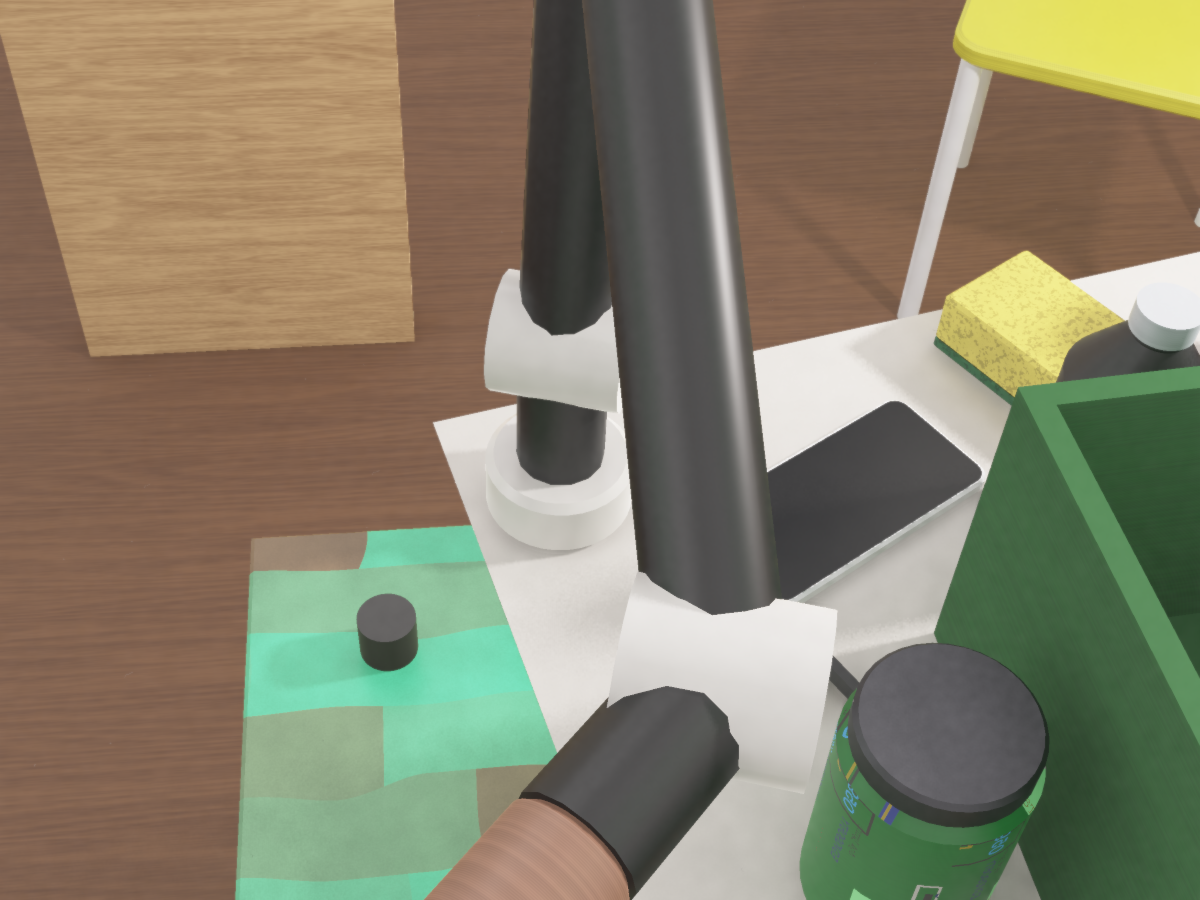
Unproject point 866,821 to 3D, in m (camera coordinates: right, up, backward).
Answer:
(0.098, -0.136, -0.581)

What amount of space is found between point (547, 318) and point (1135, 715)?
292 mm

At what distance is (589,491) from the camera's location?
76.5cm

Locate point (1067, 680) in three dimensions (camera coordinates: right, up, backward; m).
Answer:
(0.183, -0.090, -0.620)

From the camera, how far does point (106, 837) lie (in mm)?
1665

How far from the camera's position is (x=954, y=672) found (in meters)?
0.592

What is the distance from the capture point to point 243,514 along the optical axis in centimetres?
196.2

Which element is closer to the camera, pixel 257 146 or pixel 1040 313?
pixel 1040 313

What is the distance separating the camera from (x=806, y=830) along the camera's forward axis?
2.256 ft

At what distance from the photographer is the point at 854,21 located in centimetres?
274.5

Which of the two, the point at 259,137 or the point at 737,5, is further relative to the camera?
the point at 737,5

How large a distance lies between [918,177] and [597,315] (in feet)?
6.148

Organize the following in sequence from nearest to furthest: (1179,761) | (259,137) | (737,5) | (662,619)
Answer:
(662,619) < (1179,761) < (259,137) < (737,5)

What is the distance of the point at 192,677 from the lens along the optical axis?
1.801 metres

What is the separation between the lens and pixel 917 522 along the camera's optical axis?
31.36 inches

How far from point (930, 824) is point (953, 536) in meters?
0.258

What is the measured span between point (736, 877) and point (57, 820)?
1205 mm
